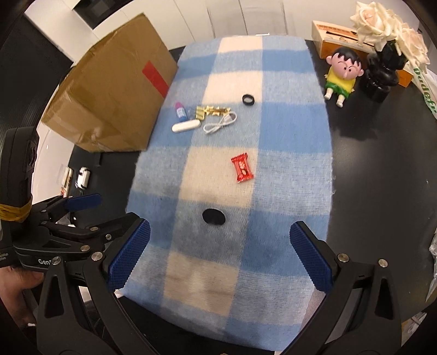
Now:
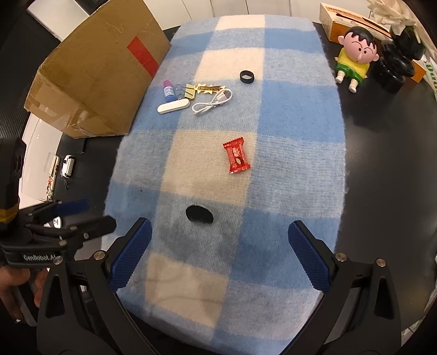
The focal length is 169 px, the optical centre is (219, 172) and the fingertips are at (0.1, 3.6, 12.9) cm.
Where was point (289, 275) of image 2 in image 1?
[289, 264]
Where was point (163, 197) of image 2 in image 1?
[181, 204]
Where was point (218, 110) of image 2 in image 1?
[225, 129]
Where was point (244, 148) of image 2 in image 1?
[248, 161]
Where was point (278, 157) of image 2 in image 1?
[276, 167]
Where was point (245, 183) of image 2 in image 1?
[250, 189]
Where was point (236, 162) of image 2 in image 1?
[242, 173]
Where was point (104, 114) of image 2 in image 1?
[125, 133]
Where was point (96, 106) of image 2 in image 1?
[118, 125]
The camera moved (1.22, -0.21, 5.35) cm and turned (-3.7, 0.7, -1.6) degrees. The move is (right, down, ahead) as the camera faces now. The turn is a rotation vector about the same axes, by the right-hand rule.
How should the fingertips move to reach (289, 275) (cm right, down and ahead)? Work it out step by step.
Match in image 1: (289, 264)
Lens distortion: too large to triangulate
Estimated depth ≈ 17.6 cm
Right of the camera ≈ 9.2 cm
Down from the camera ≈ 13.4 cm
From the fingertips = (right, down, depth) - fingertips = (9.2, 13.4, 17.6) - (0.1, 3.6, 12.9) = (9.1, 9.8, 4.7) cm
Would the fingertips close on that exact spot? no
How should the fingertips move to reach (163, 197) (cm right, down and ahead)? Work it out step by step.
Match in image 1: (181, 204)
Lens distortion: too large to triangulate
Estimated depth ≈ 24.6 cm
Right of the camera ≈ -8.6 cm
Down from the camera ≈ 3.8 cm
From the fingertips = (right, down, depth) - fingertips = (-8.6, 3.8, 24.6) - (0.1, 3.6, 12.9) = (-8.7, 0.2, 11.7) cm
Would the fingertips close on that exact spot? no
